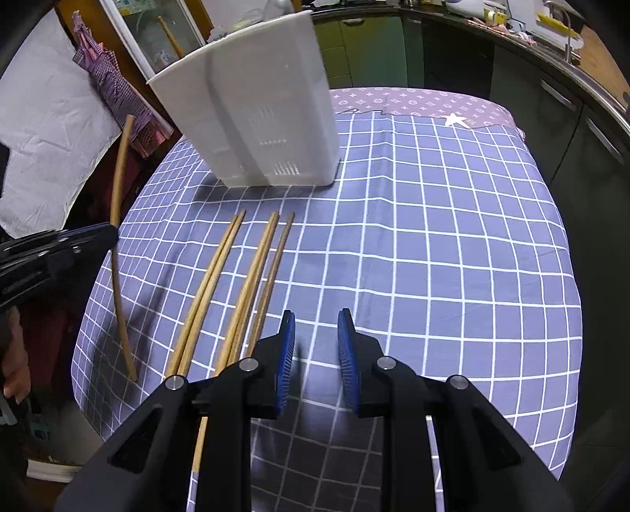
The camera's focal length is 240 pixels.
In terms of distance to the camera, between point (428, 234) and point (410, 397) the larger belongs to point (428, 234).
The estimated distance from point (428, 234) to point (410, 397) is 14 cm.
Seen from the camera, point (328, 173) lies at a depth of 21 cm.
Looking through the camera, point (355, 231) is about 19 cm away.
